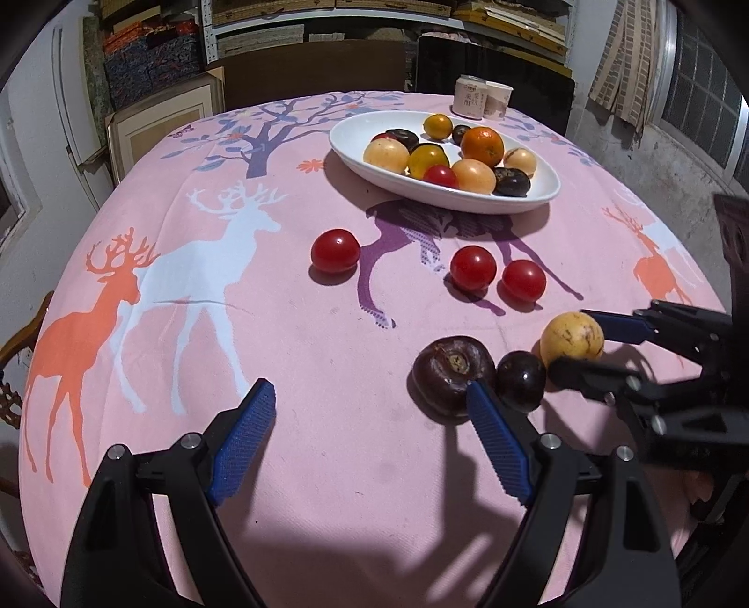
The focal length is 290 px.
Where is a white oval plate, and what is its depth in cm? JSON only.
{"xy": [352, 133], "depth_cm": 29.1}
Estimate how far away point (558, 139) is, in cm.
44.3
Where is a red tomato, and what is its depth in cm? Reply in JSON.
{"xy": [472, 267], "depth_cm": 16.8}
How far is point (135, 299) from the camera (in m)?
0.166
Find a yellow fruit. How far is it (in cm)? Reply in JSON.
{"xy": [570, 334], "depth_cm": 12.7}
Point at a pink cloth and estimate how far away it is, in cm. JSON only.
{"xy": [365, 503], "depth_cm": 10.8}
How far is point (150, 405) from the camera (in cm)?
12.3
